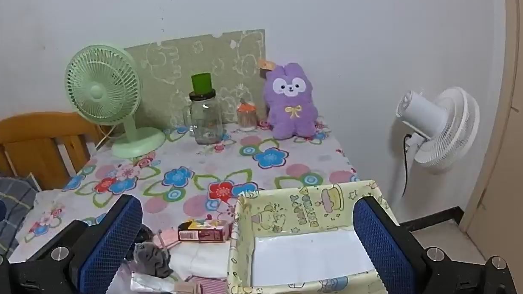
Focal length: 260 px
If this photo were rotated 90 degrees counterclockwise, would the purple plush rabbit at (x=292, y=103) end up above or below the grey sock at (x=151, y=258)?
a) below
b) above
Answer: b
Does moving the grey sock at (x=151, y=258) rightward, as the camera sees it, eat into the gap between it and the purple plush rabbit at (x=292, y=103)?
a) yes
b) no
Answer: a
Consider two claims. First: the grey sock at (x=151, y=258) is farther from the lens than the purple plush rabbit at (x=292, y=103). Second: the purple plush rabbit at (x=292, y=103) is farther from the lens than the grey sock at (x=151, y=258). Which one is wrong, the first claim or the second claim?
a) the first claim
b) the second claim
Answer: a
